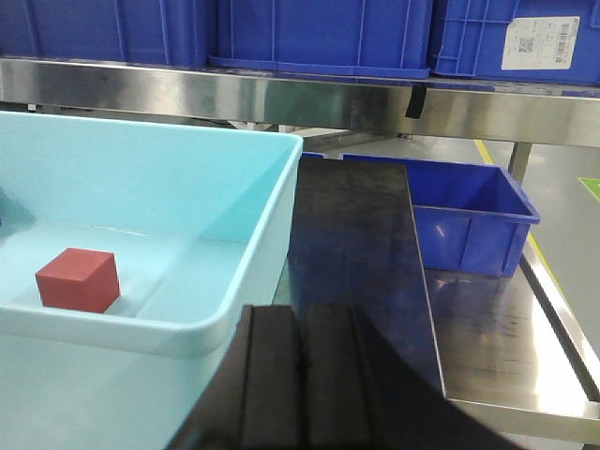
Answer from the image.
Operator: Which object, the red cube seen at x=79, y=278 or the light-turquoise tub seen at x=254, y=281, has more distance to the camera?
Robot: the red cube
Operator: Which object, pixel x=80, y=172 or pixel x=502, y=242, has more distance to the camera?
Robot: pixel x=502, y=242
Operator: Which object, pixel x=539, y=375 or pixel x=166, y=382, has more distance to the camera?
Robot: pixel x=539, y=375
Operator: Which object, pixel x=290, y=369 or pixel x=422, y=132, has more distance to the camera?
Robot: pixel x=422, y=132
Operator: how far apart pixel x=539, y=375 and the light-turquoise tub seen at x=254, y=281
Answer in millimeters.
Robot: approx. 799 mm
